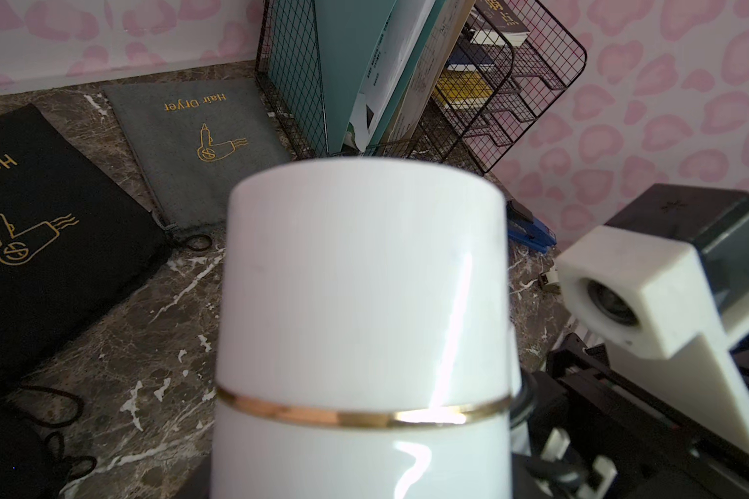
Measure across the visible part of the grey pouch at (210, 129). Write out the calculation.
Real size ≈ 20.5 cm
Opposite edges: (139, 165), (264, 104)
Size in the image = sqrt((264 - 139)^2 + (165 - 104)^2) = 139 px
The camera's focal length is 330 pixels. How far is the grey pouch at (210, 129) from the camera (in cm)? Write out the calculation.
Distance = focal length * real size / size in the image = 330 * 20.5 / 139 = 48.7 cm
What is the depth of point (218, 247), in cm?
41.8
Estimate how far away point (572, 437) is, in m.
0.145
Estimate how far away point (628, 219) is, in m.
0.104
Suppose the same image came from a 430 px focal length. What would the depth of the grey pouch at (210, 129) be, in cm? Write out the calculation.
Distance = focal length * real size / size in the image = 430 * 20.5 / 139 = 63.4 cm
